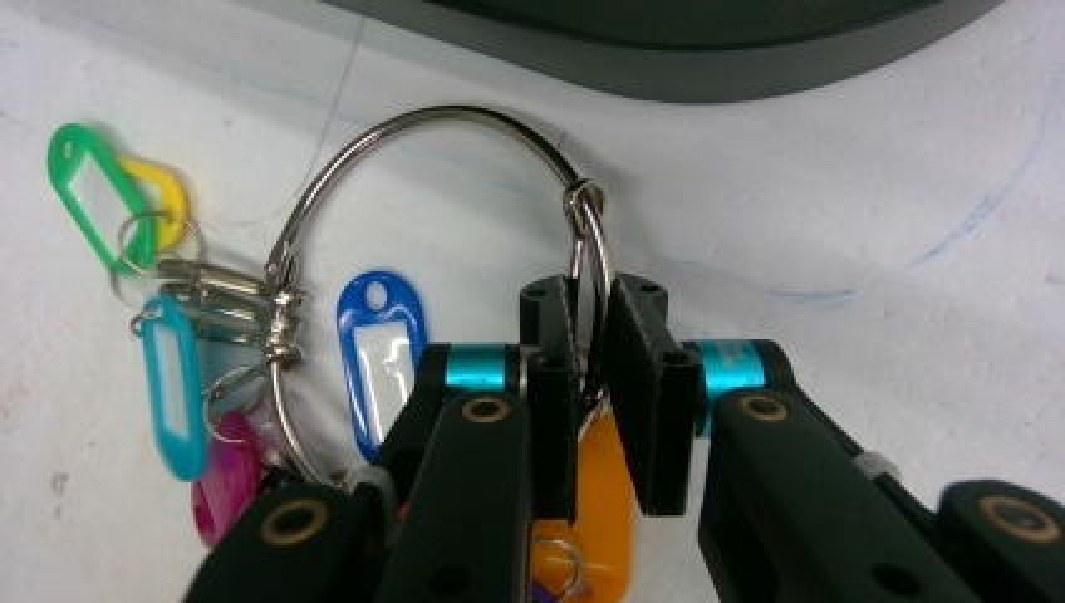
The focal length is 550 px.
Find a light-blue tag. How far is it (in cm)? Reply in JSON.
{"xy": [174, 378], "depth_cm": 13.8}
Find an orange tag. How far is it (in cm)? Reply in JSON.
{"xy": [604, 483], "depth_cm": 10.8}
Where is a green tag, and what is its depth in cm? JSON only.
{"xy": [86, 189], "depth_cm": 15.5}
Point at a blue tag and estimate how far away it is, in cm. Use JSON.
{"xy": [378, 350], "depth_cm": 13.1}
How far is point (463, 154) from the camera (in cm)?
12.1
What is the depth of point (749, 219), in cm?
10.5
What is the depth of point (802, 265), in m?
0.103
